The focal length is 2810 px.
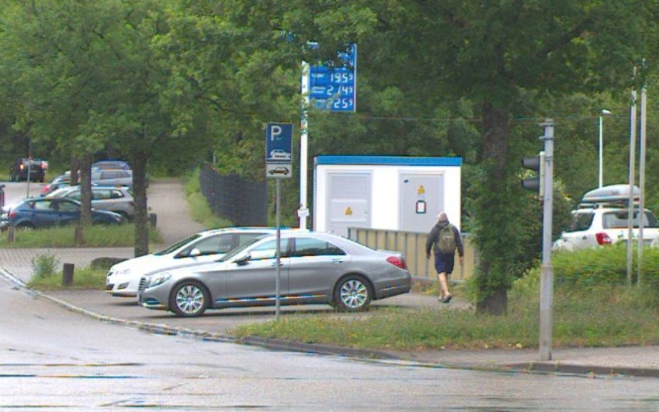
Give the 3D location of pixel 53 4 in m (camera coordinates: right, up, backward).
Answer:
(-6.51, 4.73, -66.41)

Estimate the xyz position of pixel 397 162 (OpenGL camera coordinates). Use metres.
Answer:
(1.94, 1.20, -79.53)

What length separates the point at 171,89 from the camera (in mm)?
64075

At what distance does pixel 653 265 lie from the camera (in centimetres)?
4915

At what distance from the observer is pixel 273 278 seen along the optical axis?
170 ft

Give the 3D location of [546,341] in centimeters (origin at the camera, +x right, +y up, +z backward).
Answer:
(304, -187, -3927)

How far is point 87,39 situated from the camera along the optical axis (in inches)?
2523

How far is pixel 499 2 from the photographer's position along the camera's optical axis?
4056 centimetres

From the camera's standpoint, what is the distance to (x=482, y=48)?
41.2 metres

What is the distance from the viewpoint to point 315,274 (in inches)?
2042

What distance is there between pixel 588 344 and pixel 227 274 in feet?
44.9

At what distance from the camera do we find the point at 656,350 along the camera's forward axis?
125 feet

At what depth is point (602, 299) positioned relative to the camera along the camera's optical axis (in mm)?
43553
